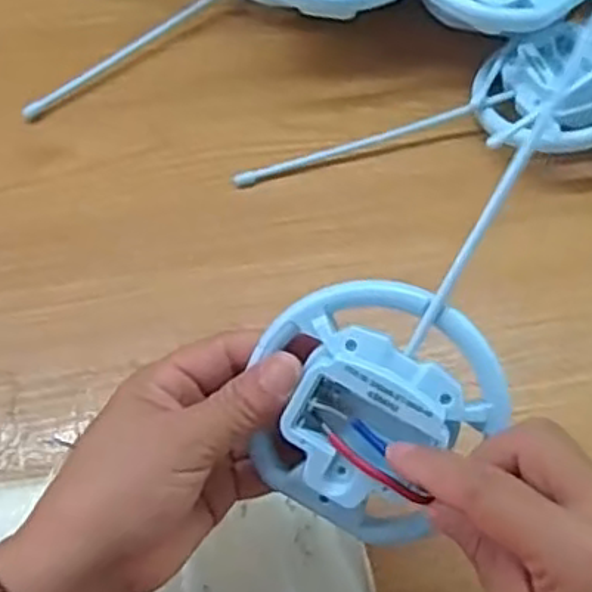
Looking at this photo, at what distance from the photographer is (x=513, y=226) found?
49.7 centimetres

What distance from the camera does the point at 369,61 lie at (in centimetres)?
55.9

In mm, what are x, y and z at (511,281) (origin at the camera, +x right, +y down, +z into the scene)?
(123, -8, 480)

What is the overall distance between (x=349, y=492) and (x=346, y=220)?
0.698 feet

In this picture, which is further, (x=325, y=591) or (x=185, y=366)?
(x=325, y=591)

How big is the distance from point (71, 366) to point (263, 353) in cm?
16.3

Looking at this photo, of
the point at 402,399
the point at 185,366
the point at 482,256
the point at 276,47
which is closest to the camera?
the point at 402,399

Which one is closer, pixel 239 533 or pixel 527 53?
pixel 239 533

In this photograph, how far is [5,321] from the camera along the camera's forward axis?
0.468 metres

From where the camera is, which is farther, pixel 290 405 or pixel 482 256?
pixel 482 256

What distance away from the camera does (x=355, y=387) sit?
0.312 meters

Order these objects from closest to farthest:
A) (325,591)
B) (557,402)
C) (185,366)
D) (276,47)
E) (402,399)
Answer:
(402,399), (185,366), (325,591), (557,402), (276,47)

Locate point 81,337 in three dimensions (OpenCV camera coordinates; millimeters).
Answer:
(-118, 23, 468)

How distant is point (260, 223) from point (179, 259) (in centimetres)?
5.2

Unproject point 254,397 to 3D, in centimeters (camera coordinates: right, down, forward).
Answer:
(-1.6, 3.9, 32.4)

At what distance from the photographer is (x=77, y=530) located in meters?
0.300

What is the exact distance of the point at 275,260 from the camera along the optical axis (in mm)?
490

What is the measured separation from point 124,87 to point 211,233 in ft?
0.387

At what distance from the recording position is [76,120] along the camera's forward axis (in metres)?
0.529

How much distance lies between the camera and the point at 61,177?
1.671 feet

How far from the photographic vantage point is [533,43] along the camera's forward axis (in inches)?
20.50

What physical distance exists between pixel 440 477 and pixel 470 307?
0.666 ft

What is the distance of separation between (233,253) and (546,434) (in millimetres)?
251
